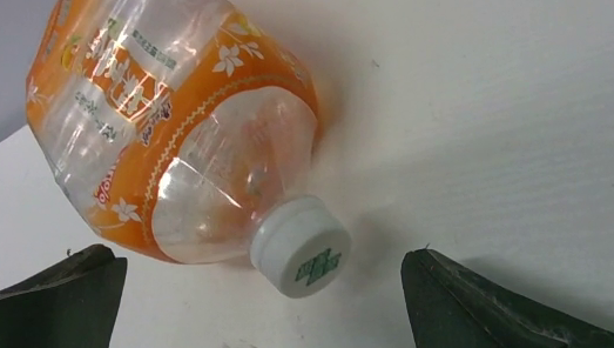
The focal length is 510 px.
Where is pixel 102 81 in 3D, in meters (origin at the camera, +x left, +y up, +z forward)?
(0.088, 0.040, 0.215)

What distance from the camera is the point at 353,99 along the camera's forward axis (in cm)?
20.8

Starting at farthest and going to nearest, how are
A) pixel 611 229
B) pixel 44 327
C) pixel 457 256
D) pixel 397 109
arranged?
pixel 397 109, pixel 457 256, pixel 611 229, pixel 44 327

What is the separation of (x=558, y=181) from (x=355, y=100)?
0.277 ft

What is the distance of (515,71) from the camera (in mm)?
168

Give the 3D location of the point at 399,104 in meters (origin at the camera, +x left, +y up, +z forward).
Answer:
(-0.034, 0.026, 0.193)

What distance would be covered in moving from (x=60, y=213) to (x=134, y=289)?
0.419ft

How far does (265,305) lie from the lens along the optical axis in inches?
8.17

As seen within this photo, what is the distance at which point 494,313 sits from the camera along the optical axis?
95 millimetres

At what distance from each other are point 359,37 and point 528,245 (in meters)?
0.11

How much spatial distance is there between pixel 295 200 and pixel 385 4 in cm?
9.7

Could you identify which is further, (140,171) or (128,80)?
(128,80)

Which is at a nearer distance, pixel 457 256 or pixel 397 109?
pixel 457 256

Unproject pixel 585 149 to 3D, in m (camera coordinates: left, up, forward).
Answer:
(-0.078, 0.007, 0.148)

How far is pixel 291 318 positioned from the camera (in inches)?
7.76

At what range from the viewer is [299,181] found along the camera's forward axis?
189 mm

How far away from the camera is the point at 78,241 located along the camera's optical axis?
329mm

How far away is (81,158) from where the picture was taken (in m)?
0.21

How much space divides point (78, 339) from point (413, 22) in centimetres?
16.0

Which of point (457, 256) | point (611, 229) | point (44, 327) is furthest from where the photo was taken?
point (457, 256)

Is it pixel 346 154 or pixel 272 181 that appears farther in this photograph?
pixel 346 154

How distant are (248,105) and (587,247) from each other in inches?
4.33

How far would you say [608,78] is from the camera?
0.491 ft
